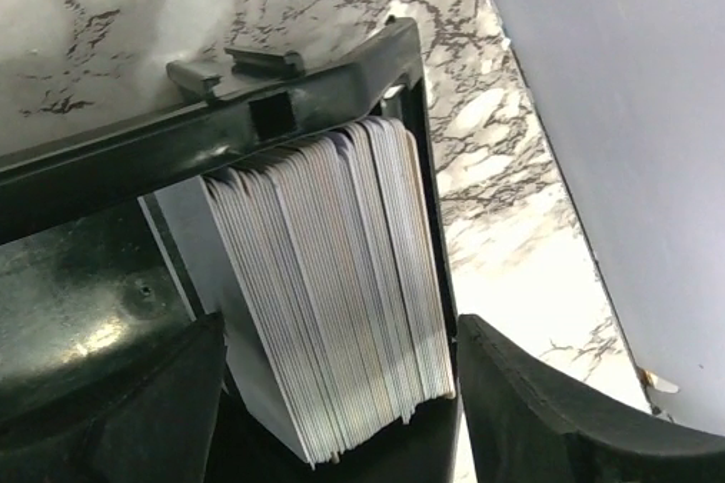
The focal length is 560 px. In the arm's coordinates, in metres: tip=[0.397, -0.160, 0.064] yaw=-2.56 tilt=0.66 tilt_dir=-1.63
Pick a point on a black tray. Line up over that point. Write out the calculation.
Black tray: pixel (32, 323)
Spot straight below the gripper: (342, 328)
Offset right in the picture ≈ -0.078 m
Offset up in the picture ≈ -0.002 m
Picture right, in the arm's axes = (cos(yaw), sin(yaw)) = (cos(-2.56), sin(-2.56)) = (-0.836, -0.549)
Picture up, in the arm's axes = (-sin(yaw), cos(yaw)) = (0.549, -0.836)
Move = offset right × picture right + offset up × picture up = -0.078 × (-0.836, -0.549) + (-0.002) × (0.549, -0.836) = (0.064, 0.044) m
Target = tip + move = (0.397, -0.160) + (0.064, 0.044) = (0.461, -0.116) m
Length of the move = √(0.064² + 0.044²) = 0.078 m
Lined up before the move (within 0.02 m)? 0.078 ≥ 0.02, so no
